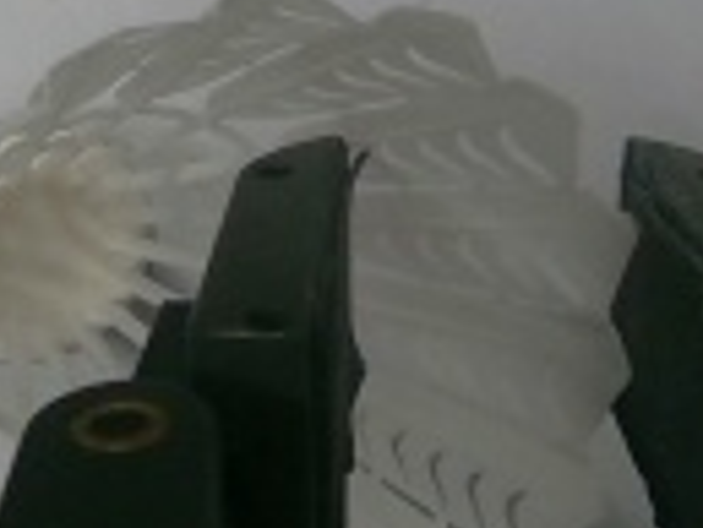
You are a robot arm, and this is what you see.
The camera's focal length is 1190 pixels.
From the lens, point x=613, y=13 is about 14 cm away.
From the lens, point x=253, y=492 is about 8 cm away.
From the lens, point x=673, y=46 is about 14 cm away.
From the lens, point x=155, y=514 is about 7 cm away.
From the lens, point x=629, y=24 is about 14 cm away.
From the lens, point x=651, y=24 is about 14 cm away.
